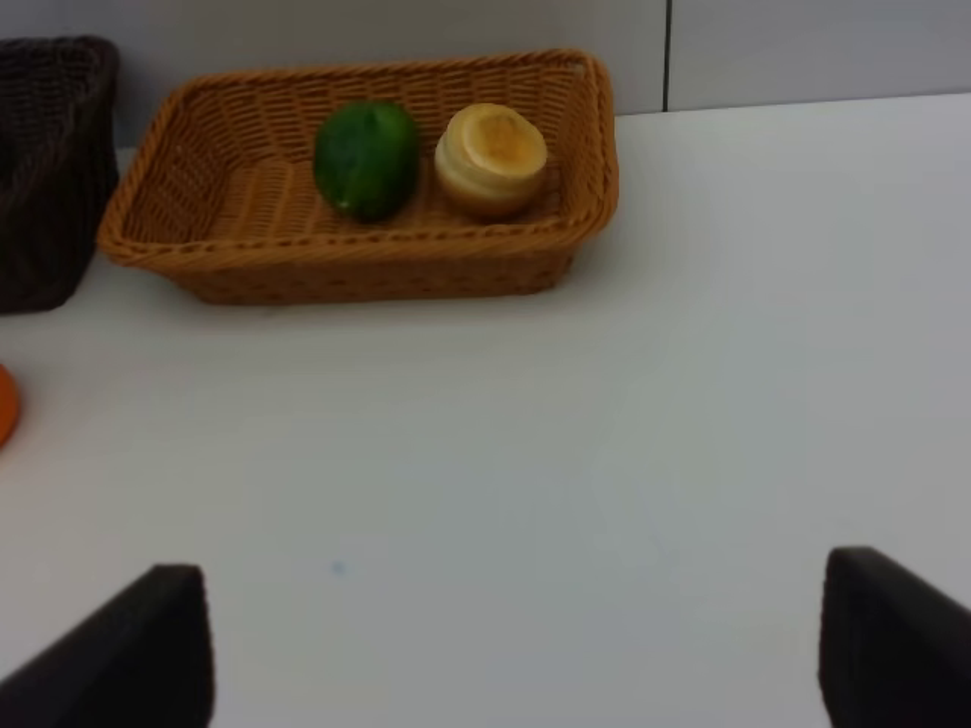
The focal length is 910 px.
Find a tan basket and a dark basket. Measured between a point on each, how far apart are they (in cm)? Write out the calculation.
Tan basket: at (217, 208), depth ~ 62.2 cm
Dark basket: at (58, 170), depth ~ 53.3 cm
Difference in the image plane ~ 6.6 cm
Depth difference = 62.2 - 53.3 = 8.9 cm
Straight-line distance = sqrt(difference in the image plane**2 + depth difference**2) = sqrt(6.6**2 + 8.9**2) = 11.1 cm
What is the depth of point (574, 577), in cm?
41.7
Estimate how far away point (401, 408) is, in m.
0.499
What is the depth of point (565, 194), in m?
0.583
